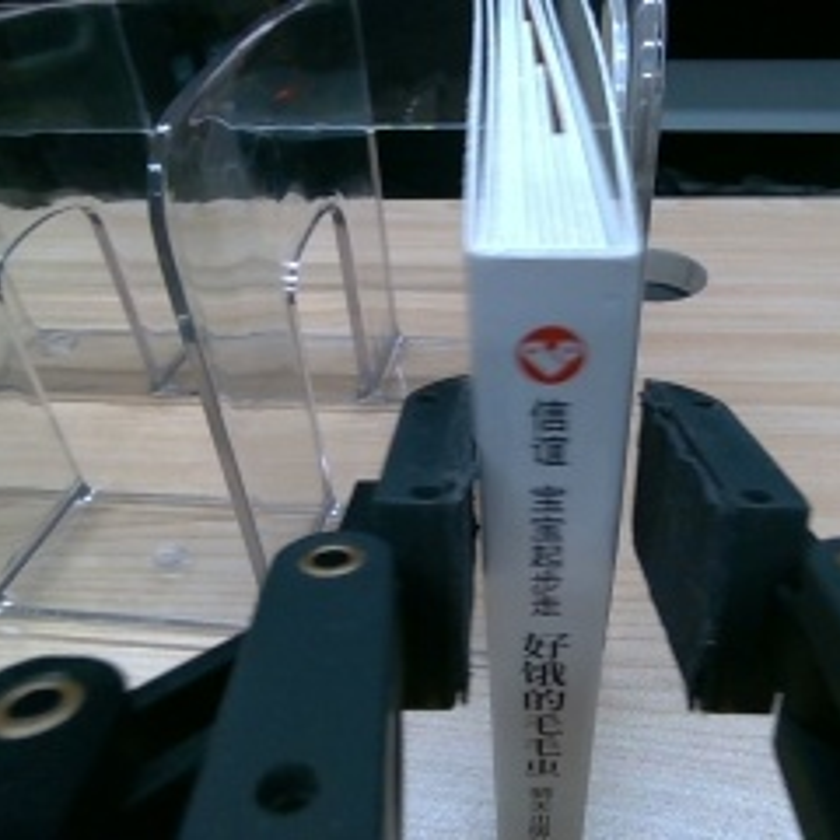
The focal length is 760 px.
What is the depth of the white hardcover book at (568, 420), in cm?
7.5
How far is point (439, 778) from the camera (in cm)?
16.5
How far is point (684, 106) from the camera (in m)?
1.630
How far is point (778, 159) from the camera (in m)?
1.731
